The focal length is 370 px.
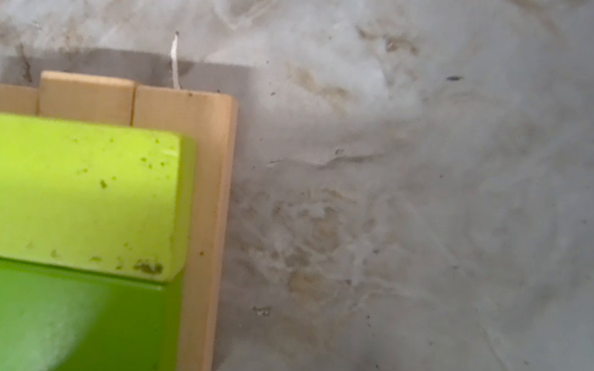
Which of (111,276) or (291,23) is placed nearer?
(111,276)

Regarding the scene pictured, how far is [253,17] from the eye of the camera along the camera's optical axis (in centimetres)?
10.0

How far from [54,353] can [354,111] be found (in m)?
0.090

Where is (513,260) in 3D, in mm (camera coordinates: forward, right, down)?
(107, 55, 18)

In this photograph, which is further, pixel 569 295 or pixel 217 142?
pixel 569 295

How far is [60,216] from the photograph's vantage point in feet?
0.234

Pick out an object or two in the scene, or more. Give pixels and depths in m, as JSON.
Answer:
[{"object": "tower", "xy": [51, 251], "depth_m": 0.071}]

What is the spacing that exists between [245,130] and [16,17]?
0.074m

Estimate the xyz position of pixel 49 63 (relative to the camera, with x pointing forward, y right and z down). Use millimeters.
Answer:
(98, -72, -33)

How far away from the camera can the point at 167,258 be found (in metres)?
0.073

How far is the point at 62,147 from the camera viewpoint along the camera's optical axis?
71 millimetres

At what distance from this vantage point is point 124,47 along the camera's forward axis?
0.099 metres

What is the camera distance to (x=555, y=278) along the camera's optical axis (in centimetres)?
10.8

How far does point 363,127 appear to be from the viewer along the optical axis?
0.339ft

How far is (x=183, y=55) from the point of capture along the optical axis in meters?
0.100

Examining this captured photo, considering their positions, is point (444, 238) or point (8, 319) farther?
point (444, 238)

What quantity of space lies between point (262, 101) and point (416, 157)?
1.70 inches

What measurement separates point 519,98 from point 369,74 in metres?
0.038
